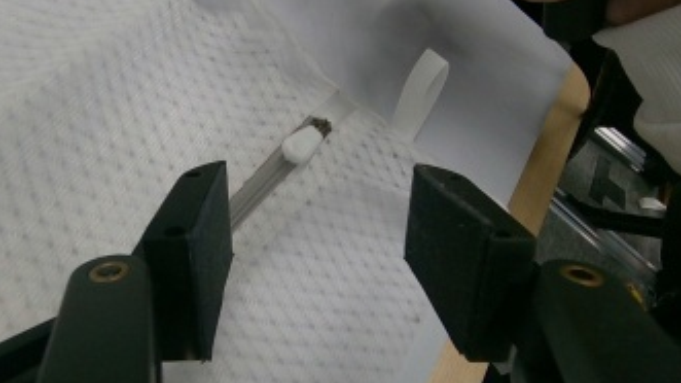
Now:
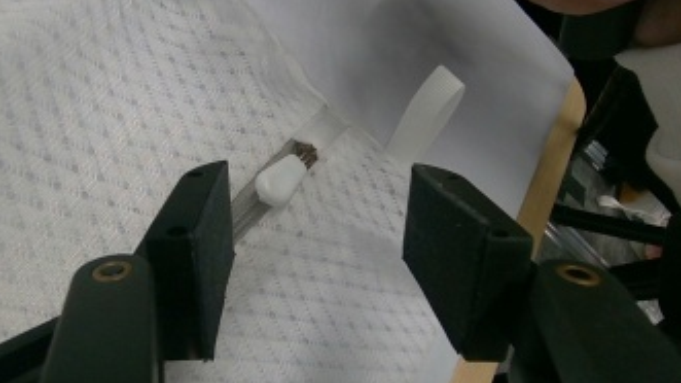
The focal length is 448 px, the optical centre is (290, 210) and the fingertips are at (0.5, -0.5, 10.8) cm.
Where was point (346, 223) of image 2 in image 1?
[357, 179]
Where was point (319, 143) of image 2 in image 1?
[333, 118]
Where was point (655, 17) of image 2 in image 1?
out of view
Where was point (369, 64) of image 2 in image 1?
[376, 59]
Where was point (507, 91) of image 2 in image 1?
[504, 78]
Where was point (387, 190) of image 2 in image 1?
[391, 155]
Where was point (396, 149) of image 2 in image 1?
[398, 123]
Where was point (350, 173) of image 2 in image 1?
[360, 142]
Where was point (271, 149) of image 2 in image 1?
[294, 123]
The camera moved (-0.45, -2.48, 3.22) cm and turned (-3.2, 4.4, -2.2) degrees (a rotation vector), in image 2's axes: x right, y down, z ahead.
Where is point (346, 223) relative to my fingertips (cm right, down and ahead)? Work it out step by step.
Match in image 1: (357, 179)
Lens distortion: small
Without the rotation = (357, 179) rotated by (3.2, -4.4, 2.2) degrees = (324, 156)
Shift in y = 156 - 223 = -67 px
Pixels from centre = 156 - 210 = -54 px
Depth = (focal length · move down - pixels from centre · move ahead) / shift = (448 · (-2.48) - (-54) · 3.22) / (-67) = (-1111.04 - (-173.88)) / (-67) = -937.16 / (-67) = 14.0 cm
Right of the camera = (x - centre x) · depth / focal length = (346 - 290) · 14.0 / 448 = 1.8 cm
Down from the camera = (y - centre y) · depth / focal length = (223 - 210) · 14.0 / 448 = 0.4 cm
From the fingertips = (right, down, depth) - fingertips = (1.8, 0.4, 14.0) - (0.5, -0.5, 10.8) = (1.3, 0.9, 3.2) cm
Between the fingers? no
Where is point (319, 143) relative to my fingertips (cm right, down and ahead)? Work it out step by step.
Match in image 1: (333, 118)
Lens distortion: small
Without the rotation = (333, 118) rotated by (3.2, -4.4, 2.2) degrees = (303, 93)
Shift in y = 93 - 143 = -50 px
Pixels from centre = 93 - 210 = -117 px
Depth = (focal length · move down - pixels from centre · move ahead) / shift = (448 · (-2.48) - (-117) · 3.22) / (-50) = (-1111.04 - (-376.74)) / (-50) = -734.3 / (-50) = 14.7 cm
Right of the camera = (x - centre x) · depth / focal length = (319 - 290) · 14.7 / 448 = 1.0 cm
Down from the camera = (y - centre y) · depth / focal length = (143 - 210) · 14.7 / 448 = -2.2 cm
From the fingertips = (right, down, depth) - fingertips = (1.0, -2.2, 14.7) - (0.5, -0.5, 10.8) = (0.5, -1.7, 3.9) cm
Between the fingers? no
